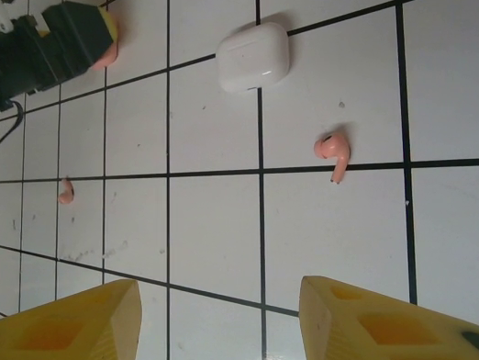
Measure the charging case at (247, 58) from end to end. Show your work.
Real size: about 5.6 cm
Edges: (217, 65), (288, 49)
Apparent size = sqrt((288 - 217)^2 + (65 - 49)^2) = 73 px
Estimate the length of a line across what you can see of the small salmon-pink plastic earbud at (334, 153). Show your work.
Real size: about 2.5 cm
Edges: (325, 137), (345, 170)
Apparent size = sqrt((345 - 325)^2 + (170 - 137)^2) = 39 px
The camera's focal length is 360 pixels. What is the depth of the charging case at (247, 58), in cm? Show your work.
Distance from the camera = focal length * real size / apparent size = 360 * 5.6 / 73 = 27.6 cm
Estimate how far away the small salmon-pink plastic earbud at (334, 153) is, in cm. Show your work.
Distance from the camera = focal length * real size / apparent size = 360 * 2.5 / 39 = 23.1 cm
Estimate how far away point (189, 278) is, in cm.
31.3
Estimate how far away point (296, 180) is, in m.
0.256
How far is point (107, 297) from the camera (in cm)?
7.8
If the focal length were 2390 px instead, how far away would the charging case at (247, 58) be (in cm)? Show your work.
Distance from the camera = focal length * real size / apparent size = 2390 * 5.6 / 73 = 183.3 cm
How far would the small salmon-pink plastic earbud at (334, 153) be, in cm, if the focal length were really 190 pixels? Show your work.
Distance from the camera = focal length * real size / apparent size = 190 * 2.5 / 39 = 12.2 cm
